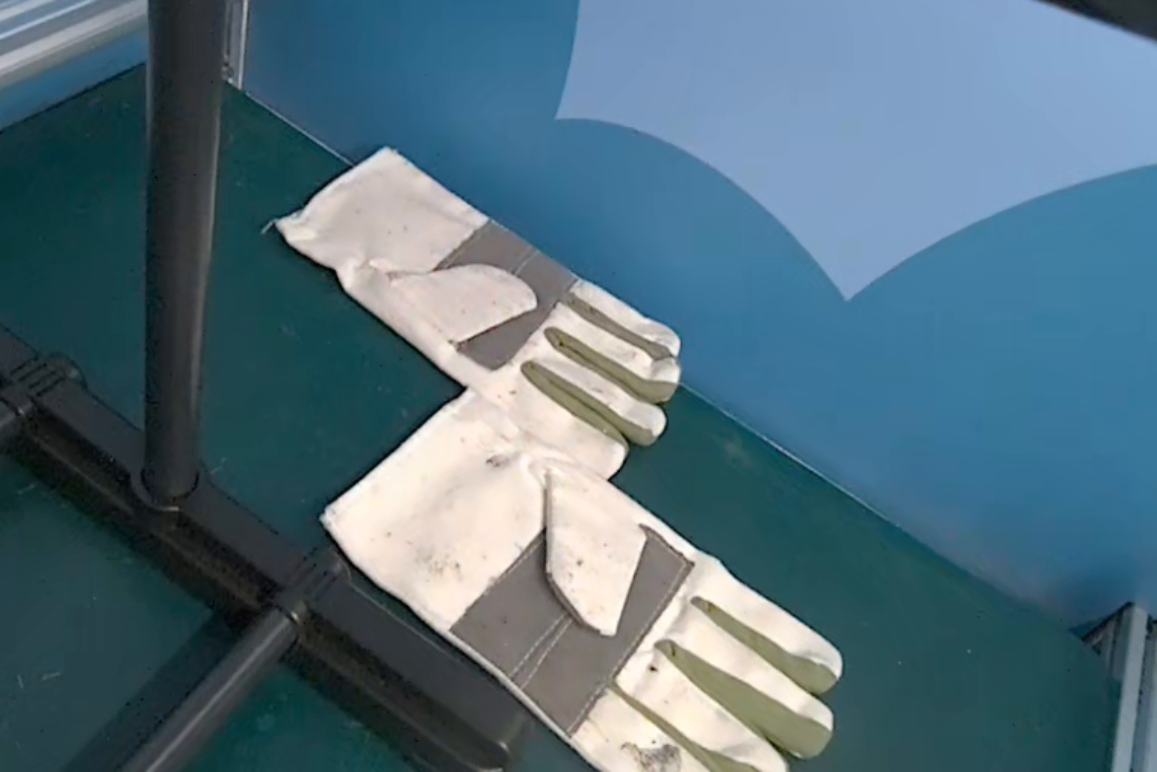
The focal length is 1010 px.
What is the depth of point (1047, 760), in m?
0.550
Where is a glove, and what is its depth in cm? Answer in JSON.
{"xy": [642, 650], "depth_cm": 50.1}
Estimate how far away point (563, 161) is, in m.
0.659
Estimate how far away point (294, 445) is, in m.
0.513
